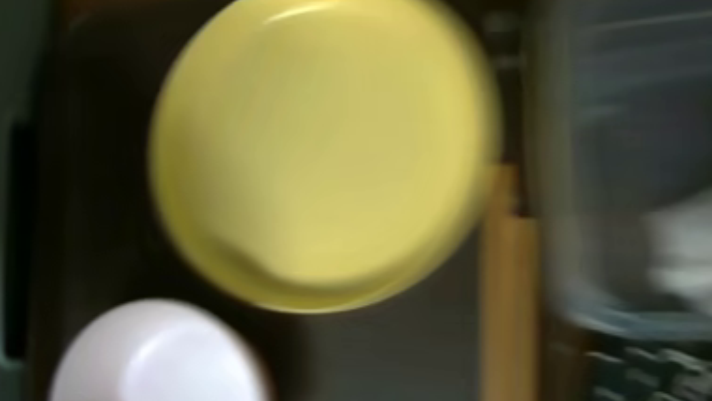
Input: What distance separates the spot at (261, 225) from the camera?
[A] 34.9cm [B] 23.0cm
Output: A
Input: What distance separates the spot at (59, 330) from the camera?
[A] 73.2cm [B] 103.7cm [C] 51.7cm [D] 36.5cm
Output: D
Input: When you look at this photo, can you tell me which of the two, the spot at (253, 94) or the spot at (645, 102), is positioned farther away from the camera that took it?
[A] the spot at (253, 94) [B] the spot at (645, 102)
Output: A
